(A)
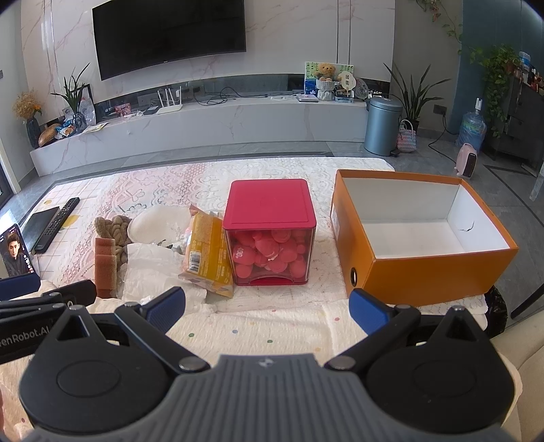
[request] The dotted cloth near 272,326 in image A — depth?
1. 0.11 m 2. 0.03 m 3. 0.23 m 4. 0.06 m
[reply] 3
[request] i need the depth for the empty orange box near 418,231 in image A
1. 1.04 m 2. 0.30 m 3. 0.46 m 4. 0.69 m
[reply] 3
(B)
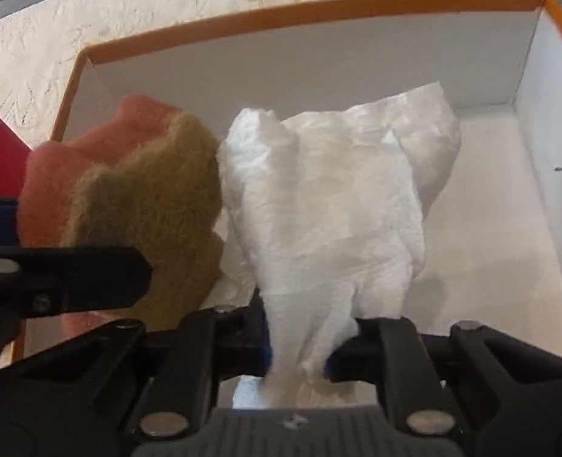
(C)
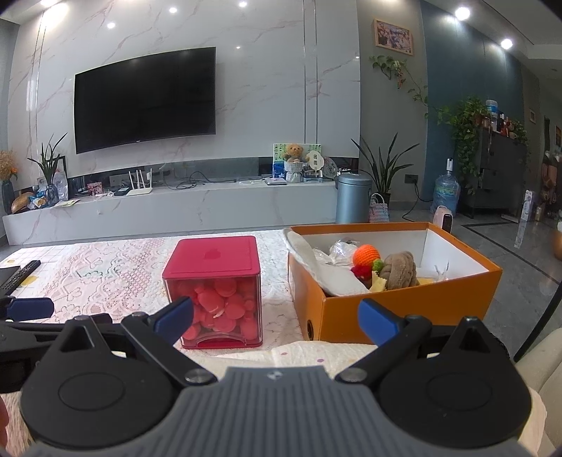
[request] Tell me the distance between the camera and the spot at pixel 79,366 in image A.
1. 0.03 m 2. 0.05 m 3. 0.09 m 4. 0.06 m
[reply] 2
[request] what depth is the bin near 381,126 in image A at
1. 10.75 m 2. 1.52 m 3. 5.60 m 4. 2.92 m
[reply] 2
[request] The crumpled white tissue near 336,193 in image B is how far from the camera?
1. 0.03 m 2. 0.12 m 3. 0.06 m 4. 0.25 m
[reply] 2
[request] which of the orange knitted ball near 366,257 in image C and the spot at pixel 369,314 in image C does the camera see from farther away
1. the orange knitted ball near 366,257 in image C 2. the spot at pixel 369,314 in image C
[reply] 1
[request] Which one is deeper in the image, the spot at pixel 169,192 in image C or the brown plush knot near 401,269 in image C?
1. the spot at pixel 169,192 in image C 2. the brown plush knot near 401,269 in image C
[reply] 1
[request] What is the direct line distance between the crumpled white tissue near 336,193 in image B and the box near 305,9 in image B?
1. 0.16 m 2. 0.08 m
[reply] 1
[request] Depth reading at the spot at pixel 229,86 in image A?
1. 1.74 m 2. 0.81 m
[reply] 1
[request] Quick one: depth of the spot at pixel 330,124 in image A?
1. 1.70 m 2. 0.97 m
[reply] 1
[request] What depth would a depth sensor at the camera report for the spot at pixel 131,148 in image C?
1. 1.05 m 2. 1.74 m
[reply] 2
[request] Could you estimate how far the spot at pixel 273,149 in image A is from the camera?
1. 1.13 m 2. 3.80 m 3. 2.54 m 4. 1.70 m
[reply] 4
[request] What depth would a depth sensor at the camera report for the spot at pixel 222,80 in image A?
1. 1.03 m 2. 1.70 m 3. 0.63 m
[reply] 2
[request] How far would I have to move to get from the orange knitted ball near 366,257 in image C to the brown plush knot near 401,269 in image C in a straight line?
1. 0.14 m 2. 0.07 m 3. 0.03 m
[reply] 2
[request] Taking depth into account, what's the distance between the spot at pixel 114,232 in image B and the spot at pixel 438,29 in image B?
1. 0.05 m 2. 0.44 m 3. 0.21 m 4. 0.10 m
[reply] 3
